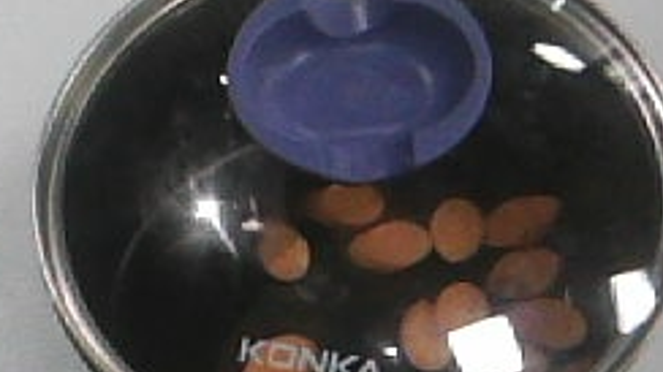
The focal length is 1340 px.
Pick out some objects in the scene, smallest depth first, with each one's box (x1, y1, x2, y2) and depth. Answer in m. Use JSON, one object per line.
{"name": "brown almond", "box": [508, 296, 587, 350], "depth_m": 0.343}
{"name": "brown almond", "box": [399, 299, 451, 372], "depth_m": 0.348}
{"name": "brown almond", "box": [435, 282, 492, 334], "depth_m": 0.352}
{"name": "brown almond", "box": [486, 247, 562, 301], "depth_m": 0.353}
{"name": "brown almond", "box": [484, 196, 562, 247], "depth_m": 0.360}
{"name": "brown almond", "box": [348, 220, 432, 274], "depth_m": 0.363}
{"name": "brown almond", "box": [429, 198, 486, 263], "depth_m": 0.363}
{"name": "brown almond", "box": [258, 220, 310, 282], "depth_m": 0.364}

